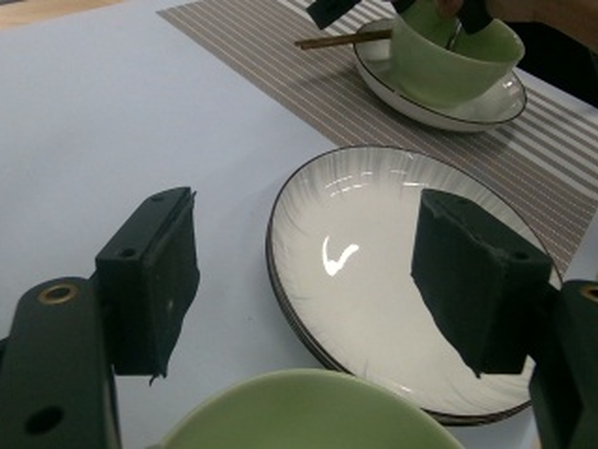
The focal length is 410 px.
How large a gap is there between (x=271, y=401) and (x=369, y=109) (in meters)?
0.309

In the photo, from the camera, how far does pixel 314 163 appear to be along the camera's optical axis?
0.269 m

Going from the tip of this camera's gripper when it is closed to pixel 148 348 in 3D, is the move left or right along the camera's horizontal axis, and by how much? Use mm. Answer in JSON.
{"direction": "left", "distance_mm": 28}

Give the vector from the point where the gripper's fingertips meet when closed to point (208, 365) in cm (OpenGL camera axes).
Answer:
(-4.8, -7.9, -10.4)

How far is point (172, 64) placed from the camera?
36.8cm

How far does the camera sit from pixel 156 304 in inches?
2.99

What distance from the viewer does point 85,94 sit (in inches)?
12.54

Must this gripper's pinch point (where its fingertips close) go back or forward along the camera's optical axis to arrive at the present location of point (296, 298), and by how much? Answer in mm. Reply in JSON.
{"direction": "forward", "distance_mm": 118}

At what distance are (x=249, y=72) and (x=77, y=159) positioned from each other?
7.27 inches

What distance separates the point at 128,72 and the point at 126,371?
336 millimetres

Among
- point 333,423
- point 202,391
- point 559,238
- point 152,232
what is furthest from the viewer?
point 559,238

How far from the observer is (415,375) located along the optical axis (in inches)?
8.67

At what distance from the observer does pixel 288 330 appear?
23.5 cm

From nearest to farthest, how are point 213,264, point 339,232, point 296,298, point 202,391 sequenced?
point 202,391 → point 296,298 → point 213,264 → point 339,232

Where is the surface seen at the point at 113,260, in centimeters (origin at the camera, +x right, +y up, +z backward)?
(-3.4, -0.7, -7.1)

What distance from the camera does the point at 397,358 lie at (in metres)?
0.226

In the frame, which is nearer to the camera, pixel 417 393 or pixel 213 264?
pixel 417 393

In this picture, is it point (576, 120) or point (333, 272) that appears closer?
point (333, 272)

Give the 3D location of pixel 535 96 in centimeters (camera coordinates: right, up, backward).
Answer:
(27.2, 14.8, -47.8)

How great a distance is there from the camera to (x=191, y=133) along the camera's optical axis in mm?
317

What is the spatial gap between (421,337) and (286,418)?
117 millimetres

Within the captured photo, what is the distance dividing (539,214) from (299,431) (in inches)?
11.56

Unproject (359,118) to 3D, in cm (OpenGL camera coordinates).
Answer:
(5.6, 9.8, -37.8)

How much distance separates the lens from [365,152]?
28.9 centimetres

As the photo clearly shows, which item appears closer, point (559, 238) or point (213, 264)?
point (213, 264)

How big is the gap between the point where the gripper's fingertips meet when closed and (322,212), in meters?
0.166

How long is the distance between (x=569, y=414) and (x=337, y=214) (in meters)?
0.216
